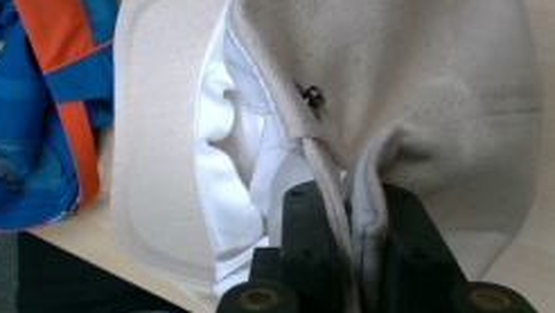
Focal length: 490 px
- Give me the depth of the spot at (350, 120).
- 10.9 centimeters
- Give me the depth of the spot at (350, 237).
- 8.8 centimeters
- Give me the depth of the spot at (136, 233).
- 30.1 centimeters
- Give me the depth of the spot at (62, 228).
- 36.2 centimeters
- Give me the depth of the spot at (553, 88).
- 21.0 centimeters
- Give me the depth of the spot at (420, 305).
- 7.3 centimeters
